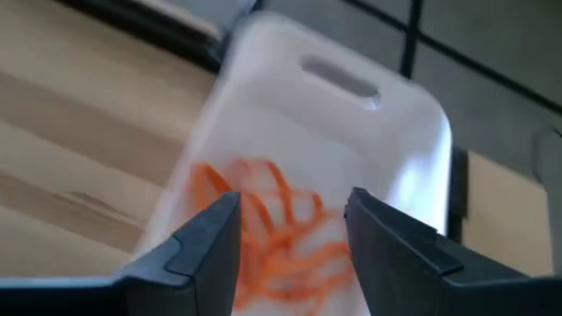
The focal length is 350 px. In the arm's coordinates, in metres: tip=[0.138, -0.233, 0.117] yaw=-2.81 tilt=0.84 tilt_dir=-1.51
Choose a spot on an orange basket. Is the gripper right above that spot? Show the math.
Orange basket: at (399, 134)
Spot straight below the gripper: (225, 255)
Error right in the picture: about 0.107 m
Error up in the picture: about 0.078 m
Picture right, in the arm's axes = (cos(yaw), sin(yaw)) = (cos(-2.81), sin(-2.81)) = (-0.946, -0.326)
Picture up, in the arm's axes = (-sin(yaw), cos(yaw)) = (0.326, -0.946)
Move = error right * picture right + error up * picture up = 0.107 * (-0.946, -0.326) + 0.078 * (0.326, -0.946) = (-0.076, -0.109) m
New position = tip + move = (0.138, -0.233) + (-0.076, -0.109) = (0.062, -0.342) m
Distance to move = sqrt((-0.076)^2 + (-0.109)^2) = 0.133 m
Lined up (within 0.02 m)? 0.133 >= 0.02, so no
